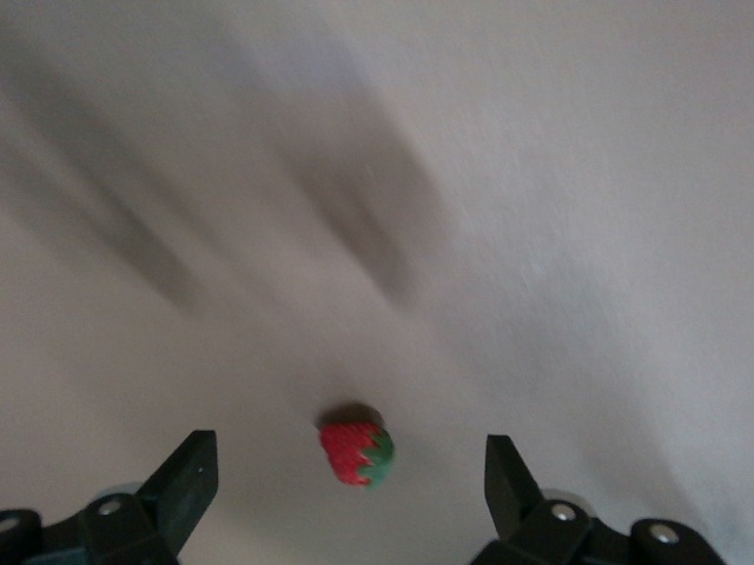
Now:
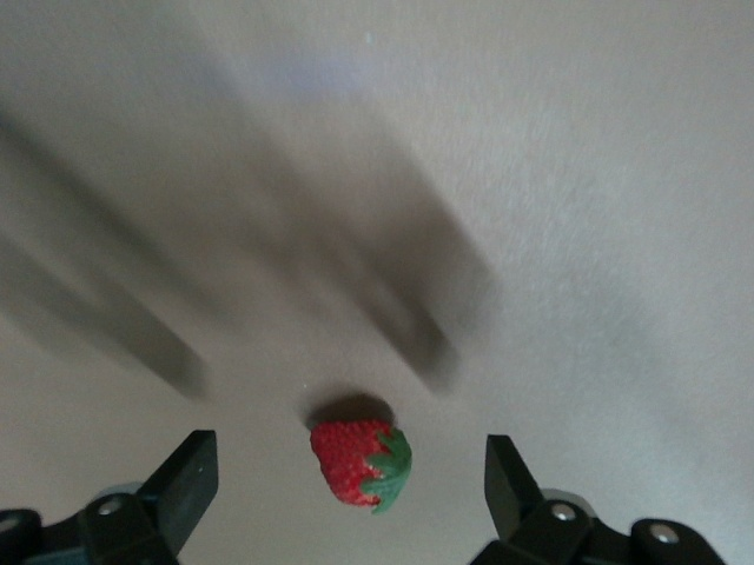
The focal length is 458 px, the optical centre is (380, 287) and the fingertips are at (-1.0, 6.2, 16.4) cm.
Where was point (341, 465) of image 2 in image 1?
[342, 455]
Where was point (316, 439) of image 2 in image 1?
[323, 436]
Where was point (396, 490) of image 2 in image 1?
[383, 474]
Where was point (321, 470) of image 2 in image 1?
[326, 458]
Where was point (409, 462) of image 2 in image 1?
[392, 453]
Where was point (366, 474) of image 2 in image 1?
[361, 462]
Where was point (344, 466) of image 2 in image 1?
[344, 456]
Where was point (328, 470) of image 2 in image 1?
[332, 458]
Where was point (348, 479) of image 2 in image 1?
[347, 465]
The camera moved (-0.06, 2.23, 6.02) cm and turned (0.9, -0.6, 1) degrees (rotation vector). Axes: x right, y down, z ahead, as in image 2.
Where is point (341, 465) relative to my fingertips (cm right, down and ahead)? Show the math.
Match in image 1: (342, 455)
Lens distortion: small
Corrected for the turn = (342, 455) rotated by (-0.9, 0.6, -1) degrees = (350, 464)
Parallax in x = 350 − 341 = 9 px, too small to triangulate
Estimated depth ≈ 16.3 cm
Right of the camera = (x − centre x) × depth / focal length = (341 − 380) × 16.3 / 458 = -1.4 cm
Down from the camera = (y − centre y) × depth / focal length = (465 − 287) × 16.3 / 458 = 6.3 cm
From the fingertips = (right, down, depth) − fingertips = (-1.4, 6.3, 16.3) − (-1.0, 6.2, 16.4) = (-0.4, 0.1, -0.1) cm
Between the fingers? yes
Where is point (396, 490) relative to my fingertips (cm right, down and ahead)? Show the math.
Match in image 1: (383, 474)
Lens distortion: small, but the point shifts too little to triangulate reliably
Estimated depth ≈ 16.5 cm
Right of the camera = (x − centre x) × depth / focal length = (396 − 380) × 16.5 / 458 = 0.6 cm
Down from the camera = (y − centre y) × depth / focal length = (490 − 287) × 16.5 / 458 = 7.3 cm
From the fingertips = (right, down, depth) − fingertips = (0.6, 7.3, 16.5) − (-1.0, 6.2, 16.4) = (1.6, 1.1, 0.1) cm
Between the fingers? maybe
